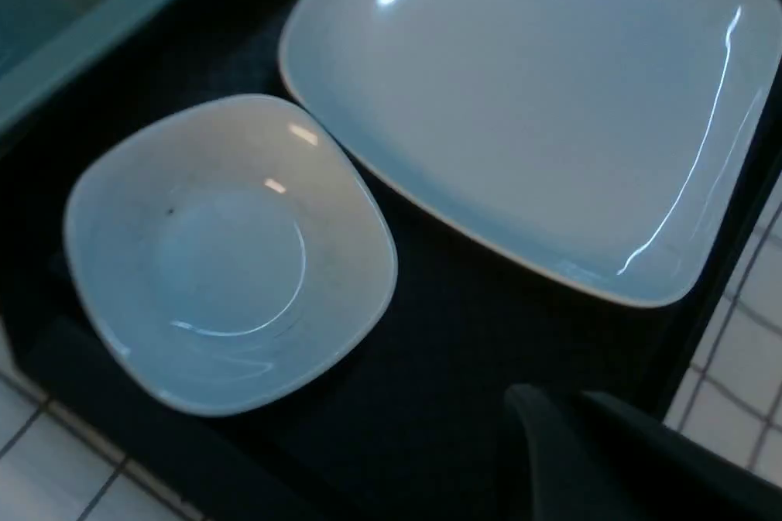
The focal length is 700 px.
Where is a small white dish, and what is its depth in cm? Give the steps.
Pixel: (231, 248)
Endpoints: (98, 332), (357, 175)
Apparent span = sqrt((357 - 98)**2 + (332 - 175)**2) = 303 px
True span ~ 12.6 cm
Distance = focal length * true span / apparent span = 700 * 12.6 / 303 = 29.1 cm
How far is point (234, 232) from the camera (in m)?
0.309
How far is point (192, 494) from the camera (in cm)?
25.6
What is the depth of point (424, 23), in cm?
35.9
